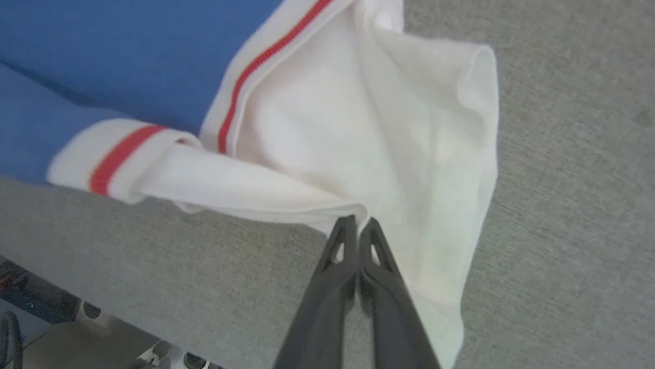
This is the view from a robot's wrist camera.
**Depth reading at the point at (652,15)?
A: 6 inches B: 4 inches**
B

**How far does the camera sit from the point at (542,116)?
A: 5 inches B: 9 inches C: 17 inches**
A

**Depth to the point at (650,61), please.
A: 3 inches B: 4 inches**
B

